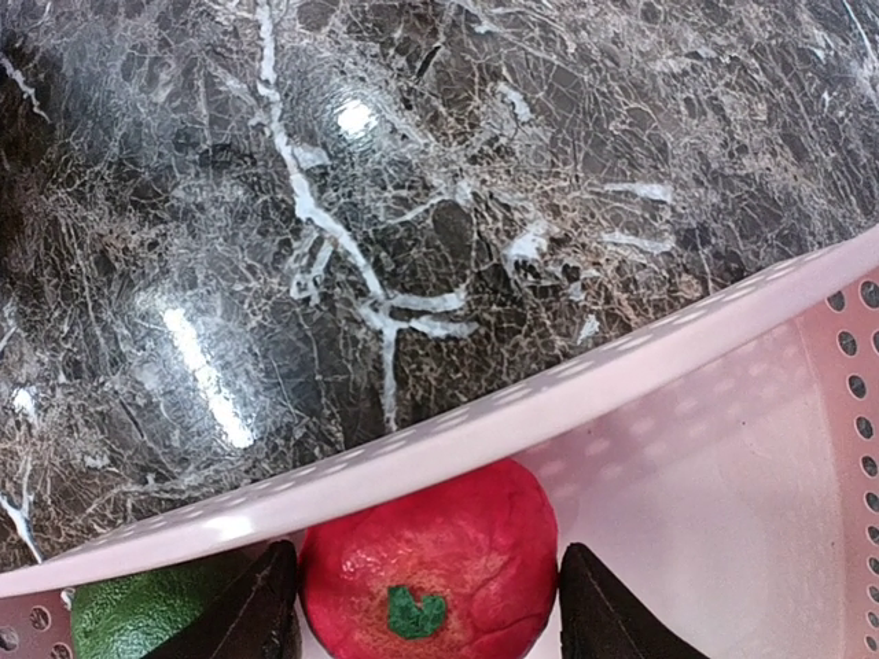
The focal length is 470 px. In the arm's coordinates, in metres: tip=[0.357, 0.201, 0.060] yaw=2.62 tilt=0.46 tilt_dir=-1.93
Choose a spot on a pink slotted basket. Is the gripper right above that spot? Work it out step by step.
Pink slotted basket: pixel (701, 449)
Spot straight below the gripper: (428, 569)
Error right in the image ≈ 0.083 m
Error up in the image ≈ 0.014 m
Image right, in the arm's axes = (cos(yaw), sin(yaw)) = (cos(2.62), sin(2.62)) = (-0.867, 0.498)
Image up, in the arm's axes = (-sin(yaw), cos(yaw)) = (-0.498, -0.867)
Move = error right × image right + error up × image up = 0.083 × (-0.867, 0.498) + 0.014 × (-0.498, -0.867) = (-0.079, 0.029) m
New position = tip + move = (0.357, 0.201) + (-0.079, 0.029) = (0.278, 0.230) m
Length of the move = √((-0.079)² + 0.029²) = 0.084 m
Lined up (within 0.02 m)? 0.084 ≥ 0.02, so no
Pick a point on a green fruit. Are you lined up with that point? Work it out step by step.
Green fruit: pixel (124, 617)
Spot straight below the gripper: (428, 569)
Error right in the image ≈ -0.075 m
Error up in the image ≈ -0.019 m
Image right, in the arm's axes = (cos(yaw), sin(yaw)) = (cos(2.62), sin(2.62)) = (-0.867, 0.498)
Image up, in the arm's axes = (-sin(yaw), cos(yaw)) = (-0.498, -0.867)
Move = error right × image right + error up × image up = -0.075 × (-0.867, 0.498) + (-0.019) × (-0.498, -0.867) = (0.074, -0.021) m
New position = tip + move = (0.357, 0.201) + (0.074, -0.021) = (0.431, 0.180) m
Length of the move = √(0.074² + (-0.021)²) = 0.077 m
Lined up (within 0.02 m)? 0.077 ≥ 0.02, so no
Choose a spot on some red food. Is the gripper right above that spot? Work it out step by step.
Red food: pixel (441, 573)
Spot straight below the gripper: (428, 569)
Error right in the image ≈ 0.004 m
Error up in the image ≈ 0.008 m
Image right, in the arm's axes = (cos(yaw), sin(yaw)) = (cos(2.62), sin(2.62)) = (-0.867, 0.498)
Image up, in the arm's axes = (-sin(yaw), cos(yaw)) = (-0.498, -0.867)
Move = error right × image right + error up × image up = 0.004 × (-0.867, 0.498) + 0.008 × (-0.498, -0.867) = (-0.007, -0.005) m
New position = tip + move = (0.357, 0.201) + (-0.007, -0.005) = (0.350, 0.196) m
Length of the move = √((-0.007)² + (-0.005)²) = 0.009 m
Lined up (within 0.02 m)? 0.009 < 0.02, so yes
